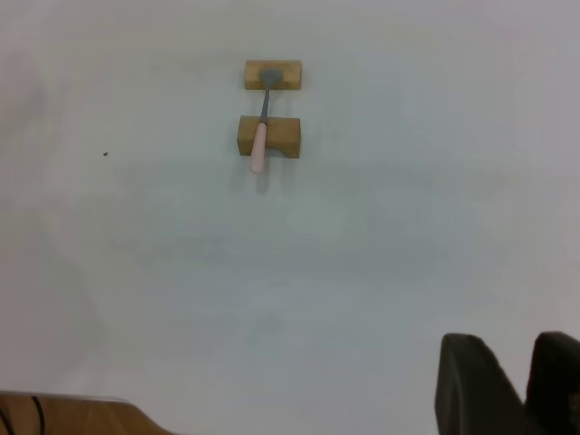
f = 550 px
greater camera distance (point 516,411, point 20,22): Point 20,22.
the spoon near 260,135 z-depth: 21.4 in.
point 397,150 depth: 22.3 in.
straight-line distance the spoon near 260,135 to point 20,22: 13.7 in.
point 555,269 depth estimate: 19.8 in.
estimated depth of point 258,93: 23.8 in.
